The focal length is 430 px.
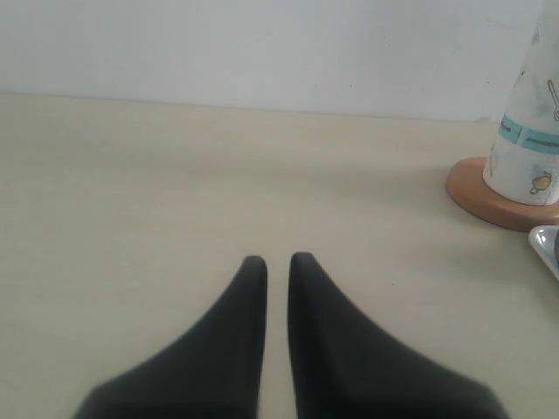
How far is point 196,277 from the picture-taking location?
0.37 metres

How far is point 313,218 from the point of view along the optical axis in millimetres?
453

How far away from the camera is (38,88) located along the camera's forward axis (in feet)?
2.17

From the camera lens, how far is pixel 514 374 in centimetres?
31.3

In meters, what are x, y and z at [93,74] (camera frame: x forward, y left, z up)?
(0.649, 0.276, 0.173)

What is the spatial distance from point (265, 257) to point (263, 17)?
1.203ft

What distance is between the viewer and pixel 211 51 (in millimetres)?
629

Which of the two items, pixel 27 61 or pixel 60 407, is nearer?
pixel 60 407

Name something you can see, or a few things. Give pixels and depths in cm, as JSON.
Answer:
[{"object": "roll", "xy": [533, 140], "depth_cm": 42.9}]

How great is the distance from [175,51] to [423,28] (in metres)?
0.36

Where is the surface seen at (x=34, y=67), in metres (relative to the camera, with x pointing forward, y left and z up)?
(0.644, 0.361, 0.182)

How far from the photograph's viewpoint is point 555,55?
1.286 feet

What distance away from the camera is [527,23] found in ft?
1.99

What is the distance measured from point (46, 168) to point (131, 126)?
0.14m

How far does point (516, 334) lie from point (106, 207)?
38.9cm

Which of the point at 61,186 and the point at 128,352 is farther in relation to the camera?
the point at 61,186

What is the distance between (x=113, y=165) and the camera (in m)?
0.51

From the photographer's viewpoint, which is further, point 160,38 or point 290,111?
point 290,111
